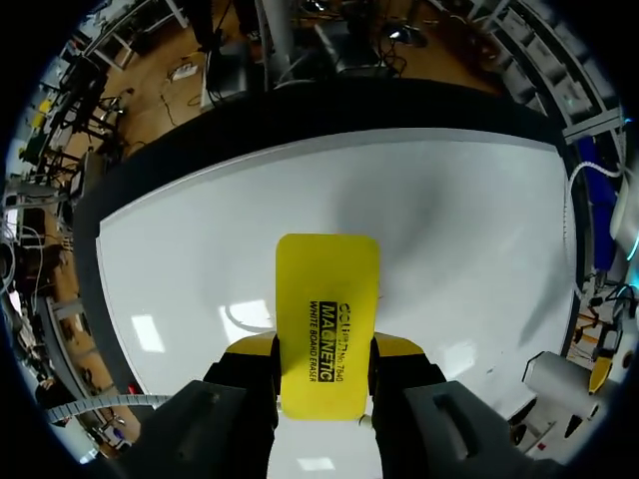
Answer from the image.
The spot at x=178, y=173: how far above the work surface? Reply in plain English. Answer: Measured up from the work surface, the spot at x=178, y=173 is at 0 mm.
